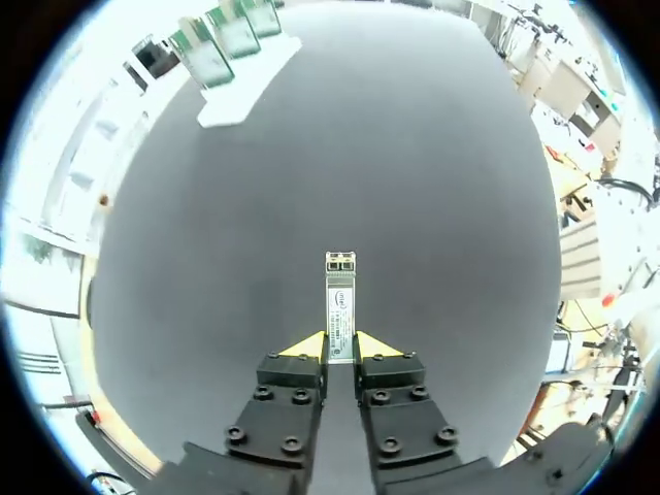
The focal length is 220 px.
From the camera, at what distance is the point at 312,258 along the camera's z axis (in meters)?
0.160

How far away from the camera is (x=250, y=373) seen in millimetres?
144

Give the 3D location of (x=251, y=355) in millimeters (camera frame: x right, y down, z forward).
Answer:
(-70, 81, 147)

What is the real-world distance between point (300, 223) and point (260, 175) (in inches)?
2.61

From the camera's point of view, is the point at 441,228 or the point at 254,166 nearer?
the point at 441,228

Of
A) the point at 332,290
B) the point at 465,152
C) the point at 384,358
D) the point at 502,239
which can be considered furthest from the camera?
the point at 465,152

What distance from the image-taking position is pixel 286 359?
82mm

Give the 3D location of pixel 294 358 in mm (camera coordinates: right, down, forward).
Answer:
(-19, 45, 83)

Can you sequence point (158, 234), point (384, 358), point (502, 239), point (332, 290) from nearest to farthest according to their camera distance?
point (384, 358)
point (332, 290)
point (502, 239)
point (158, 234)

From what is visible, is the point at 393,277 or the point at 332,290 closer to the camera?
the point at 332,290

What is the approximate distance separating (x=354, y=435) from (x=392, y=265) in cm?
13.8

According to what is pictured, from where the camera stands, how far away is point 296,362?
3.14 inches

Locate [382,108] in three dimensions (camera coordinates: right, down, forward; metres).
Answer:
(0.044, -0.149, 0.186)

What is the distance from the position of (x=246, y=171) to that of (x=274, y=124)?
6.4 cm

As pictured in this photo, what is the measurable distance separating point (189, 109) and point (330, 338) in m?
0.398

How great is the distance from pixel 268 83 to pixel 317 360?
325 mm

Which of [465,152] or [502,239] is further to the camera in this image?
[465,152]

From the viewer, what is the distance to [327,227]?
164mm

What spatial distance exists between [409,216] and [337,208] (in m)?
0.056

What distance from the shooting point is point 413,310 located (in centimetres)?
14.3

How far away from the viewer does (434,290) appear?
0.144m

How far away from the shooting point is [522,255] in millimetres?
139

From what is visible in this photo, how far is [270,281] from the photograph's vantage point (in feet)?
0.524
